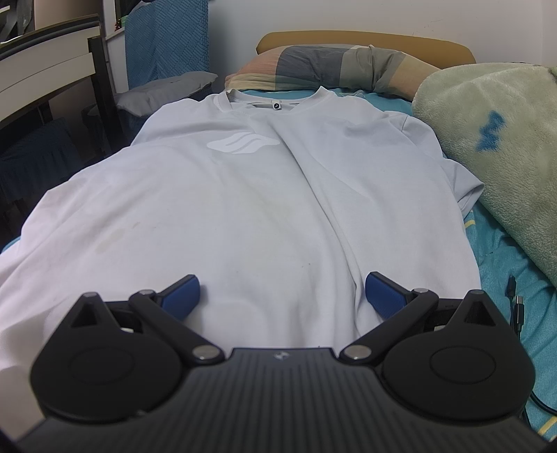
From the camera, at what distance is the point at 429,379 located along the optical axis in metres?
0.043

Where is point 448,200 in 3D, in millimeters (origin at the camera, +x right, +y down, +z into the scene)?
(117, -16, 155)

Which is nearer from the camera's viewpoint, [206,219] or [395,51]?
[206,219]

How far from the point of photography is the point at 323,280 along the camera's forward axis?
135mm

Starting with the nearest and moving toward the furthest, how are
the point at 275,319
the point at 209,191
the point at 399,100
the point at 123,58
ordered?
1. the point at 275,319
2. the point at 209,191
3. the point at 399,100
4. the point at 123,58

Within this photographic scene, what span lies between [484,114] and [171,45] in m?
1.173

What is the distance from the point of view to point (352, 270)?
13.6cm

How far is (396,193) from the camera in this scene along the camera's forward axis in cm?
17.1

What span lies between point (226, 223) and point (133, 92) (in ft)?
2.790

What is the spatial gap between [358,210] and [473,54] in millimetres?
925

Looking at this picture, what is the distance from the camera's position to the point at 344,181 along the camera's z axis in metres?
0.195

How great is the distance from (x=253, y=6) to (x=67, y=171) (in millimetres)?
1042

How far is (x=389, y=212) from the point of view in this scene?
0.530 feet

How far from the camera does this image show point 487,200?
0.204 meters

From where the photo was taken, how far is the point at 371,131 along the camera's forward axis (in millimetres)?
238

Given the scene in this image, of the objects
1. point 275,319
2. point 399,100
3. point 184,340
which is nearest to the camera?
point 184,340

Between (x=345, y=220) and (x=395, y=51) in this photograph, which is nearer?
(x=345, y=220)

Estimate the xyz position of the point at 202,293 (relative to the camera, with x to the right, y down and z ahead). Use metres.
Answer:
(-0.044, 0.039, 0.133)

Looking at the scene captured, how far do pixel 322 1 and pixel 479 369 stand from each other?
42.71 inches

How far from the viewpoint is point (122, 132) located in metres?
0.698

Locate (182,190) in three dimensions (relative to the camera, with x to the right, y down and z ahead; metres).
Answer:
(-0.085, -0.027, 0.206)

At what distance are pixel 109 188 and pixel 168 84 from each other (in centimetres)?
74.1

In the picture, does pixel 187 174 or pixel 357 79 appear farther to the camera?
pixel 357 79
